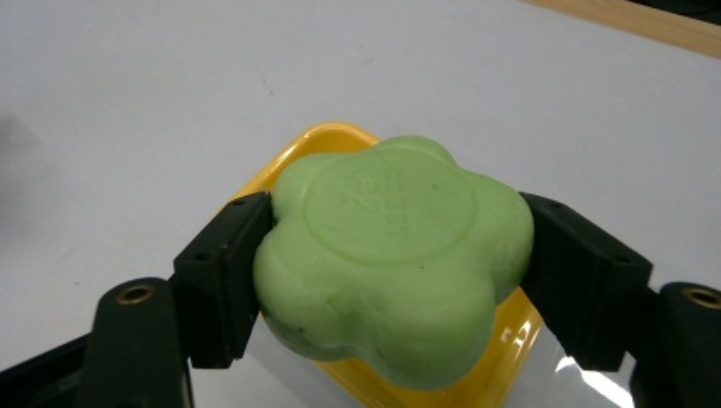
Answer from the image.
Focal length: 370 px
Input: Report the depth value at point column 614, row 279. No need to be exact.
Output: The depth is 7 cm.
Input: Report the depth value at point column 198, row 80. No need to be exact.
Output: The depth is 26 cm.
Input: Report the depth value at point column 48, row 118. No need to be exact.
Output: The depth is 25 cm.
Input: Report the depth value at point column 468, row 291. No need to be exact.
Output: The depth is 7 cm.
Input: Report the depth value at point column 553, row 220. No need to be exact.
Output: The depth is 8 cm.
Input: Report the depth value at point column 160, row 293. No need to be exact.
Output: The depth is 6 cm.
